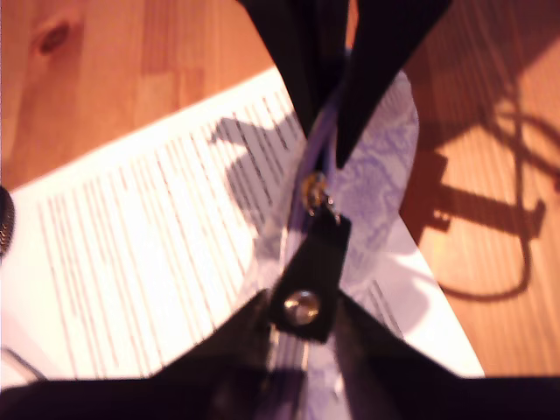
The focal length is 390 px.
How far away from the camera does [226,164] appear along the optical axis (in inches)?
9.30

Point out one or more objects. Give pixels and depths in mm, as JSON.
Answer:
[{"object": "brass slider", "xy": [315, 192], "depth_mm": 119}]

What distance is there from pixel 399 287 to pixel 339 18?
0.424 feet

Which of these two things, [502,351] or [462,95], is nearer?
[502,351]

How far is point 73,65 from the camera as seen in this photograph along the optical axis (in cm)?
28.2

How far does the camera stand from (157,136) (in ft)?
0.825

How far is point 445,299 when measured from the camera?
194mm

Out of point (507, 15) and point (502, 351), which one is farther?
point (507, 15)

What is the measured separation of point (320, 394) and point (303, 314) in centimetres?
10.5

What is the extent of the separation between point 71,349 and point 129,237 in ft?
0.225

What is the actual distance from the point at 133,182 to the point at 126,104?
0.058m

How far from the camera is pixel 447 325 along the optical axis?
191 millimetres

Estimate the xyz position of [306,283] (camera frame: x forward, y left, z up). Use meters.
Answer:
(0.105, -0.006, -0.018)

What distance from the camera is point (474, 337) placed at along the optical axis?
188 millimetres

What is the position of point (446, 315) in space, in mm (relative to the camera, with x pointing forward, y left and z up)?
(192, -78, -49)

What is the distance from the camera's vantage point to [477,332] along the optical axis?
0.189 meters

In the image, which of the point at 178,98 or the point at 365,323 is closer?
the point at 365,323

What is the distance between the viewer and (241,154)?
23.6 cm
